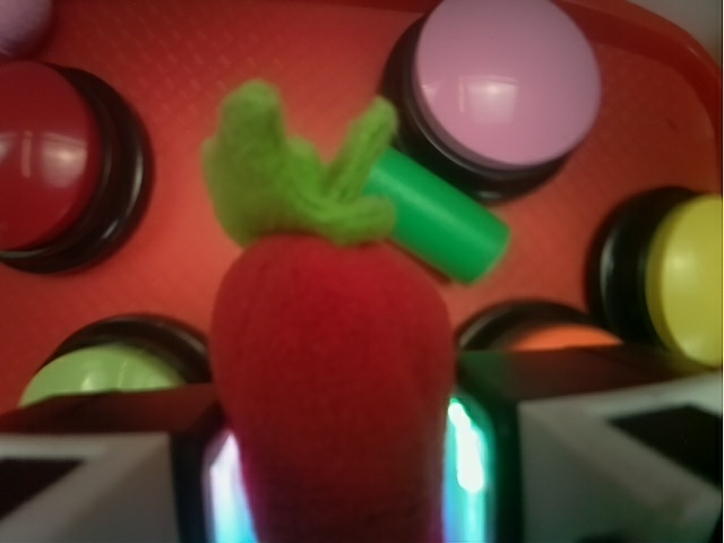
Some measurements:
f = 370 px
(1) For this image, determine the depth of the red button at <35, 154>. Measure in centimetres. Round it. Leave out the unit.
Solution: 12
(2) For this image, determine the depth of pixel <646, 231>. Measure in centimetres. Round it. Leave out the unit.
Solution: 14
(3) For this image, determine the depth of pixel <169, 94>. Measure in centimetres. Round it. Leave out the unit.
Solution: 15
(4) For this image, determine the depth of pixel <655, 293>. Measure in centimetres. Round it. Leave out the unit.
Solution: 13
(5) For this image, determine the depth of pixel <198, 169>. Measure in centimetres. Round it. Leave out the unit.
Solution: 16
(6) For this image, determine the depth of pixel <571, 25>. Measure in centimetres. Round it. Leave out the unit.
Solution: 13
